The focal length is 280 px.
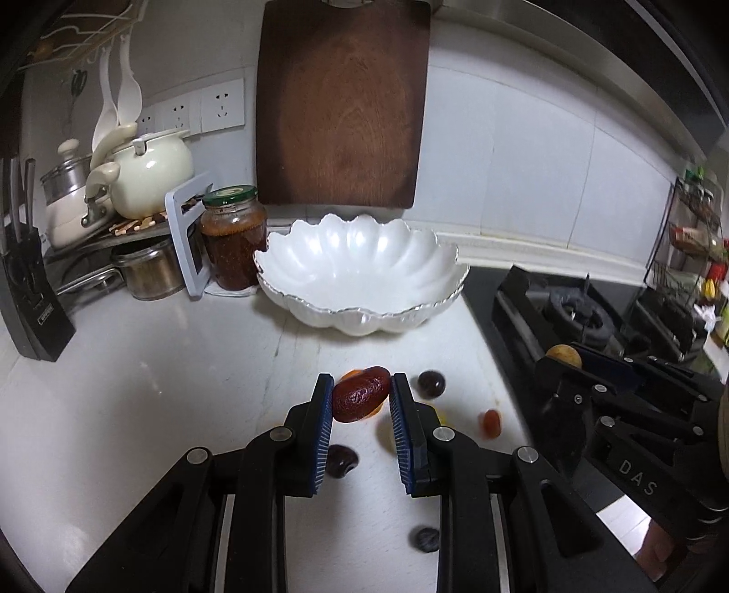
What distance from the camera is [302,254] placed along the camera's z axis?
43.8 cm

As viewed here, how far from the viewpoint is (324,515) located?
0.17 m

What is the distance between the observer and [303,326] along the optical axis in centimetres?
34.6

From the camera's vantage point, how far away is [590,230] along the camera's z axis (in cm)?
49.8

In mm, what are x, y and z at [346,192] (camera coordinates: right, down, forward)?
(-24, -195, 438)

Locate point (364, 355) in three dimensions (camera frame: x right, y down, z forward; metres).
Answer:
(0.003, 0.051, 0.313)

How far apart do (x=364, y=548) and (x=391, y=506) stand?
4.1 cm

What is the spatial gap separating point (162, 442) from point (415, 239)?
45.8cm

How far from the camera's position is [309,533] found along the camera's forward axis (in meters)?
0.16

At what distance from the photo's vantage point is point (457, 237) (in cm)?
51.2

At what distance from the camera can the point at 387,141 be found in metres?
0.39

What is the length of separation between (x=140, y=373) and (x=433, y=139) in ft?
1.85

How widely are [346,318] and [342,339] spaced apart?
0.07m

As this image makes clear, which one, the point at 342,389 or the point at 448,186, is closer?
the point at 342,389

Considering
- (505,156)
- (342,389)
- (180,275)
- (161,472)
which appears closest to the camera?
(342,389)

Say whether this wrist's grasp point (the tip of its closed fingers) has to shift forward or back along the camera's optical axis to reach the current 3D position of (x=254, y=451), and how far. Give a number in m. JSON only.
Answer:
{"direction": "back", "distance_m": 0.065}

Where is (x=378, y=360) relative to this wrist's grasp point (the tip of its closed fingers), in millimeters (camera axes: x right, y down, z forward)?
(19, 21, 177)

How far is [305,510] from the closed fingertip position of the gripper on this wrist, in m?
0.13

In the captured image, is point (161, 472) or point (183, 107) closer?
point (161, 472)

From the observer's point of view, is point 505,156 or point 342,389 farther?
point 505,156

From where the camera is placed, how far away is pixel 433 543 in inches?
5.64

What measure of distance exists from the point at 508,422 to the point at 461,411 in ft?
0.18

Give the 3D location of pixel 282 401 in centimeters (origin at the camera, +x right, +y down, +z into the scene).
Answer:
(-7.8, 8.9, 25.7)

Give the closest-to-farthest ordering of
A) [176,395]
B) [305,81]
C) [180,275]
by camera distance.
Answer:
[176,395], [305,81], [180,275]

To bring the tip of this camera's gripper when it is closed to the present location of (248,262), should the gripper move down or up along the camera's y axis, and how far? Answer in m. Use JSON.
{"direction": "up", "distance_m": 0.104}

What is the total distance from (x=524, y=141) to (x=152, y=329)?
708 millimetres

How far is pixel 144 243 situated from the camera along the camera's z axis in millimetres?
318
